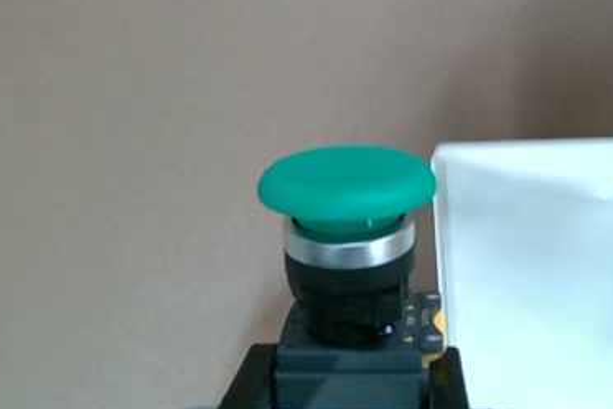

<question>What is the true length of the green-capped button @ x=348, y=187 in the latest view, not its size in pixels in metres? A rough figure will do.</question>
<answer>0.04</answer>
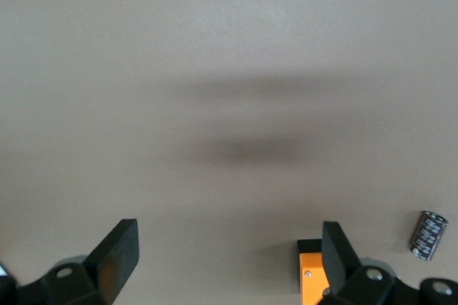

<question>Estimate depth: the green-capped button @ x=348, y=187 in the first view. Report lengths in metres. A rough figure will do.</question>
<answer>0.13</answer>
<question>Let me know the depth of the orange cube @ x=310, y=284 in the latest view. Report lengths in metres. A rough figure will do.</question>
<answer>0.40</answer>
